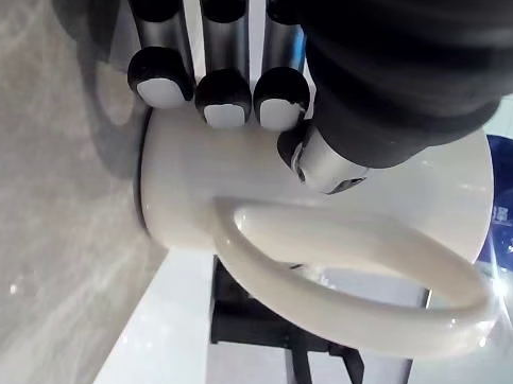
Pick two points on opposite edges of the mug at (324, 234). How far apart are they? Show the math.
Physical size ≈ 12.7 cm
Edges: (144, 220), (480, 247)
Size in the image = √((480 - 144)² + (247 - 220)²) = 337 px
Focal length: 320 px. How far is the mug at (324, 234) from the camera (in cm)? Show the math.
Depth = focal length × physical size / size in the image = 320 × 12.7 / 337 = 12.1 cm
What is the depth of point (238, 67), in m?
0.110
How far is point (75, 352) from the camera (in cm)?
9.8
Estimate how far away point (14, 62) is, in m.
0.061
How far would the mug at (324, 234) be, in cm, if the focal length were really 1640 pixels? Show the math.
Depth = focal length × physical size / size in the image = 1640 × 12.7 / 337 = 61.8 cm
